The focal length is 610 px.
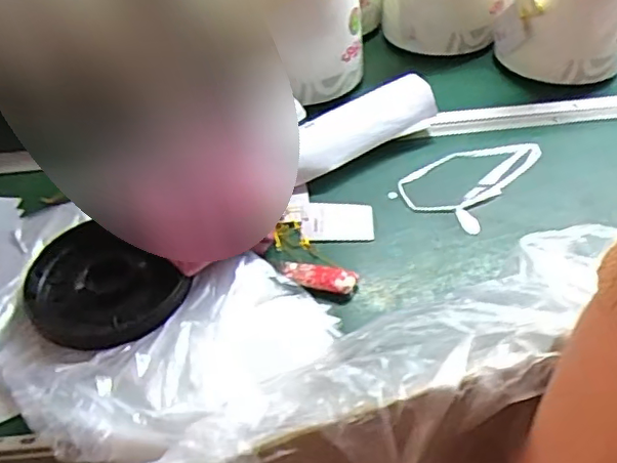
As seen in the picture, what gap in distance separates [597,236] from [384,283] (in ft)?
0.589

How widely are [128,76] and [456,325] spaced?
1.618ft

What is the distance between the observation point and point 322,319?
0.501m

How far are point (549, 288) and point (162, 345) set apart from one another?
0.975ft

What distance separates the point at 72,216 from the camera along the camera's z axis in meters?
0.589

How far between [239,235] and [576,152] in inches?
14.85

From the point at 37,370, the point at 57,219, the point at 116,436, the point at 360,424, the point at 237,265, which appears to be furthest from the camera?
the point at 57,219

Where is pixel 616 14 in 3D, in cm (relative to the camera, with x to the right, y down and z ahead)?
(37.7, -26.5, 74.1)

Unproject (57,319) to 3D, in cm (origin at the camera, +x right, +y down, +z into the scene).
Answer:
(-21.1, 7.4, 51.1)

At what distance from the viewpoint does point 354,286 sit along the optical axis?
53.3 centimetres

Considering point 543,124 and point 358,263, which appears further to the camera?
point 543,124

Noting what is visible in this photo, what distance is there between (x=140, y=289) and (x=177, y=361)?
8.3 cm

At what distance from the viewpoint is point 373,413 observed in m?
0.351

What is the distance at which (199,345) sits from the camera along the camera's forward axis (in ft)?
1.585

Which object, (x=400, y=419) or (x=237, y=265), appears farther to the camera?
(x=237, y=265)

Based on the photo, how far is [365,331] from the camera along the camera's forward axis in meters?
0.414

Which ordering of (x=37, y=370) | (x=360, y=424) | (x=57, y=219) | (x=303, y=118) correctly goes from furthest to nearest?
(x=303, y=118) → (x=57, y=219) → (x=37, y=370) → (x=360, y=424)

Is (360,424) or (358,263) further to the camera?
(358,263)

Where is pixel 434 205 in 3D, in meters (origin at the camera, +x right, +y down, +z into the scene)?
(0.127, -0.026, 0.611)

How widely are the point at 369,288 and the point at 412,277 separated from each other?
4.2 cm

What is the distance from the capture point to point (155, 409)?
0.443 meters

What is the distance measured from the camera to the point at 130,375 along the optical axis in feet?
1.548

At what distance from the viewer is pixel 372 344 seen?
404 millimetres
